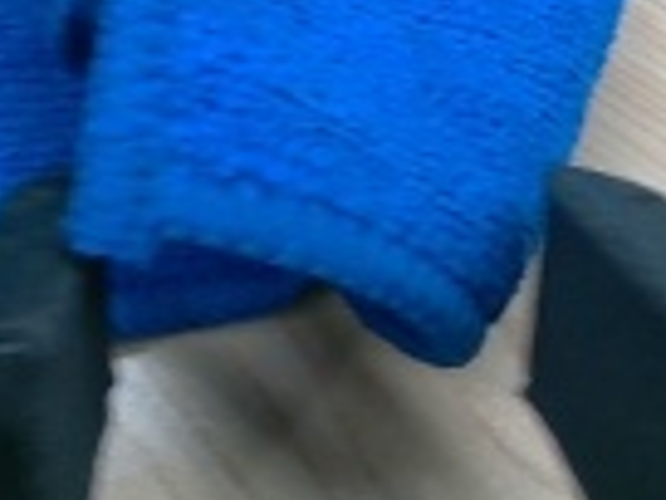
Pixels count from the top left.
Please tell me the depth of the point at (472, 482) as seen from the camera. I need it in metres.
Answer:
0.127
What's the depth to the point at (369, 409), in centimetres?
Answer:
13.0
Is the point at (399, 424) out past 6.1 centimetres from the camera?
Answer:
yes
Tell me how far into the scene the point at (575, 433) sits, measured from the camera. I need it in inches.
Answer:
3.6
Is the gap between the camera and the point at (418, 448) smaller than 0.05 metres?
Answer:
no
